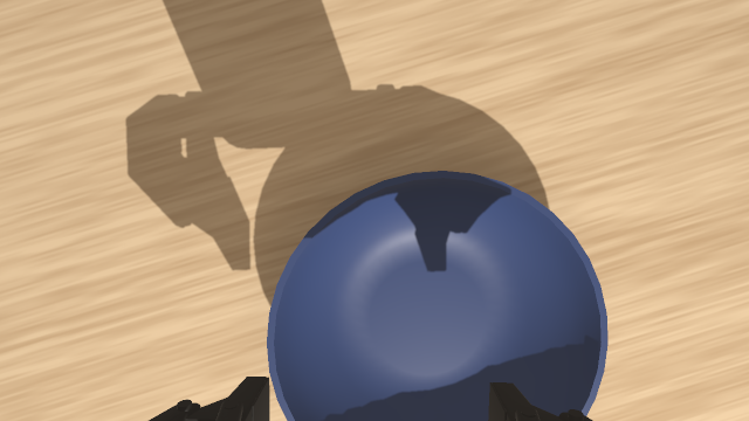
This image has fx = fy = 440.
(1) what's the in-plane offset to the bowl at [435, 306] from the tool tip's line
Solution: right 0.028 m; up 0.023 m
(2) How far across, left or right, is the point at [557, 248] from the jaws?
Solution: right 0.078 m
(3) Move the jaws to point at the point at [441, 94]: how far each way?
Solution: right 0.030 m; up 0.127 m
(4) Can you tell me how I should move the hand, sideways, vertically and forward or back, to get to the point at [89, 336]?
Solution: left 0.143 m; up 0.009 m; forward 0.047 m
